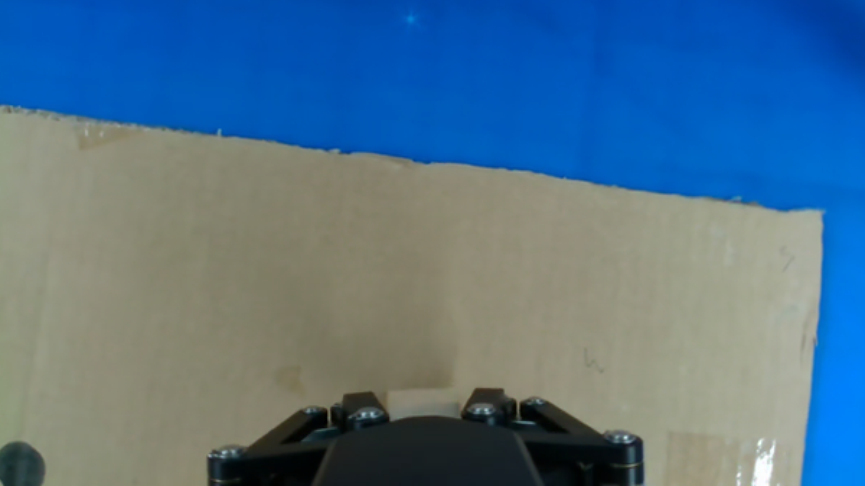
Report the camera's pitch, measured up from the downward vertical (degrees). 3
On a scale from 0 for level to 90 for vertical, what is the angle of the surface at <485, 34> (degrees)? 0
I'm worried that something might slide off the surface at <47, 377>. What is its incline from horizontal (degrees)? 0
